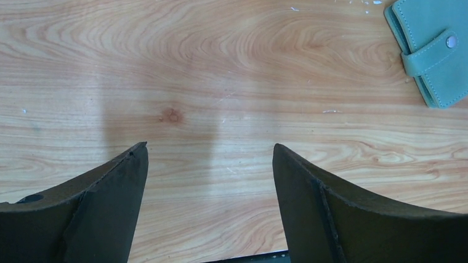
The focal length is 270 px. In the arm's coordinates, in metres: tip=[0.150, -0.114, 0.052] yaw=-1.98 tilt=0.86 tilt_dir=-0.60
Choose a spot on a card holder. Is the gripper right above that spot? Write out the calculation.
Card holder: at (427, 16)
Spot straight below the gripper: (195, 138)
Error right in the image ≈ 0.190 m
Error up in the image ≈ 0.101 m
Image right, in the arm's axes = (cos(yaw), sin(yaw)) = (cos(-1.98), sin(-1.98)) = (-0.398, -0.917)
Image up, in the arm's axes = (-sin(yaw), cos(yaw)) = (0.917, -0.398)
Move = error right * image right + error up * image up = 0.190 * (-0.398, -0.917) + 0.101 * (0.917, -0.398) = (0.017, -0.214) m
Target = tip + move = (0.150, -0.114) + (0.017, -0.214) = (0.167, -0.328) m
Distance to move = sqrt(0.017^2 + (-0.214)^2) = 0.215 m
Lined up (within 0.02 m)? 0.215 >= 0.02, so no
